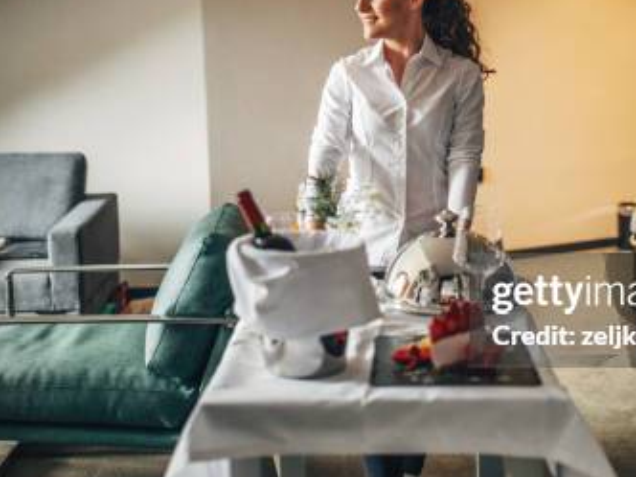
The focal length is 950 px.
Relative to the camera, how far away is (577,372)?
416 cm

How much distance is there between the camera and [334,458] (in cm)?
328

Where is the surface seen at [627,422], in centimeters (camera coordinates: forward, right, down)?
(355, 116, 69)

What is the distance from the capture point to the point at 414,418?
1.55 meters

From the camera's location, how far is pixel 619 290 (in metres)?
5.20

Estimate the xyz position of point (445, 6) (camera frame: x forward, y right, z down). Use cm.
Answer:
(268, 37, -67)

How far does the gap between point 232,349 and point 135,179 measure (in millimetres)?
4337

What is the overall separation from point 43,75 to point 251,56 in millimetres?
1268

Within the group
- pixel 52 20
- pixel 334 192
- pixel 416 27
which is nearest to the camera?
pixel 334 192

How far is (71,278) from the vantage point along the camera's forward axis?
4.57 m

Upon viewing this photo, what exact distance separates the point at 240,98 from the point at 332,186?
3890 millimetres

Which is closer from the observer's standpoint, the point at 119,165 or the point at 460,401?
the point at 460,401

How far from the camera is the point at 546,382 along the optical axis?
1.61 metres

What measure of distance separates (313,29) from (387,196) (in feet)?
11.6

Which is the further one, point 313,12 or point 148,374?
point 313,12

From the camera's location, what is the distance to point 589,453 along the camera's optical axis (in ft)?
4.98

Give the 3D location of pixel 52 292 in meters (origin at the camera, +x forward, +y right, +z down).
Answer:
(4.65, -1.27, 0.25)

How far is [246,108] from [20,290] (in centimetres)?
195

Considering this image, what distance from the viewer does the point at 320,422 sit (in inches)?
61.3

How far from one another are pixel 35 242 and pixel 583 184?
12.4ft

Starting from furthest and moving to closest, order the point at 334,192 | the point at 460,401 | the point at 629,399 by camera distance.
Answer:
the point at 629,399 → the point at 334,192 → the point at 460,401

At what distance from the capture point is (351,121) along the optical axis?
2.69m

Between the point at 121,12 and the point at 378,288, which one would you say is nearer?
the point at 378,288
